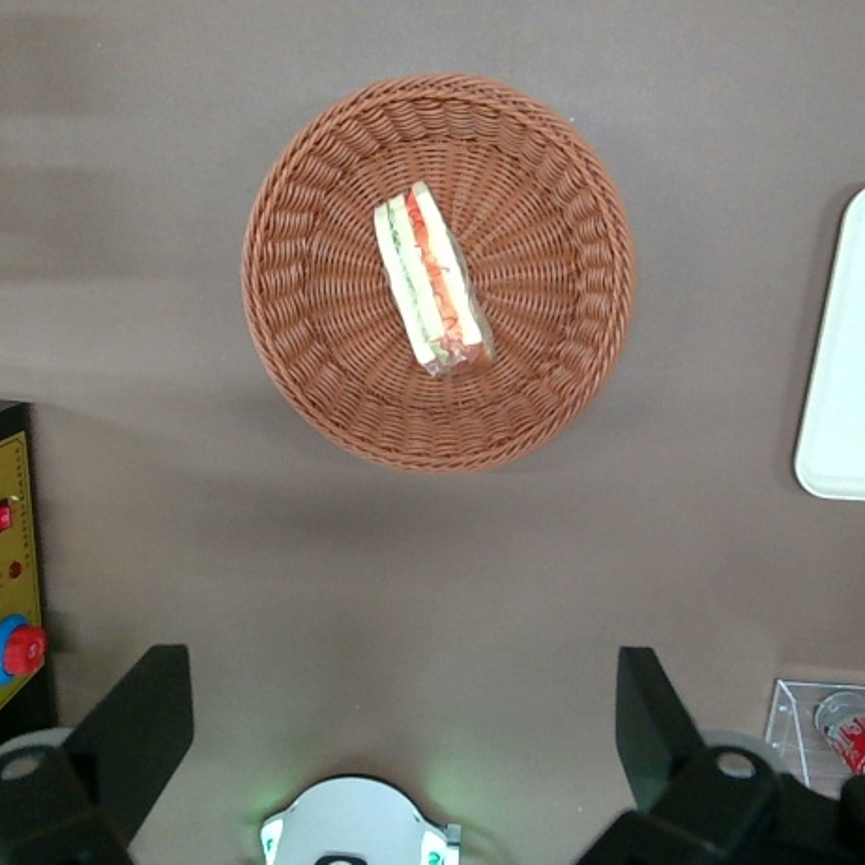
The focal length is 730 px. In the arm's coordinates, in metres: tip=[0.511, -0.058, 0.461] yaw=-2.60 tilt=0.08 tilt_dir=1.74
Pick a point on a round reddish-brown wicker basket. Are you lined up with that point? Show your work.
Round reddish-brown wicker basket: at (309, 369)
Spot straight below the gripper: (461, 358)
Gap right in the image: about -0.120 m
Gap up in the image: about -0.002 m
Image right, in the arm's axes = (cos(yaw), sin(yaw)) = (cos(-2.60), sin(-2.60)) = (-0.857, -0.516)
Image up, in the arm's axes = (-sin(yaw), cos(yaw)) = (0.516, -0.857)
Move = gap right * image right + gap up * image up = -0.120 * (-0.857, -0.516) + (-0.002) * (0.516, -0.857) = (0.102, 0.064) m
New position = tip + move = (0.511, -0.058) + (0.102, 0.064) = (0.613, 0.006) m
Distance to move = sqrt(0.102^2 + 0.064^2) = 0.120 m
Lined up (within 0.02 m)? 0.120 >= 0.02, so no
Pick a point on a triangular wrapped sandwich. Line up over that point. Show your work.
Triangular wrapped sandwich: at (427, 281)
Spot straight below the gripper: (461, 358)
Gap right in the image: about -0.019 m
Gap up in the image: about 0.069 m
Image right, in the arm's axes = (cos(yaw), sin(yaw)) = (cos(-2.60), sin(-2.60)) = (-0.857, -0.516)
Image up, in the arm's axes = (-sin(yaw), cos(yaw)) = (0.516, -0.857)
Move = gap right * image right + gap up * image up = -0.019 * (-0.857, -0.516) + 0.069 * (0.516, -0.857) = (0.052, -0.049) m
New position = tip + move = (0.511, -0.058) + (0.052, -0.049) = (0.563, -0.107) m
Distance to move = sqrt(0.052^2 + (-0.049)^2) = 0.071 m
Already lined up (within 0.02 m)? 0.071 >= 0.02, so no
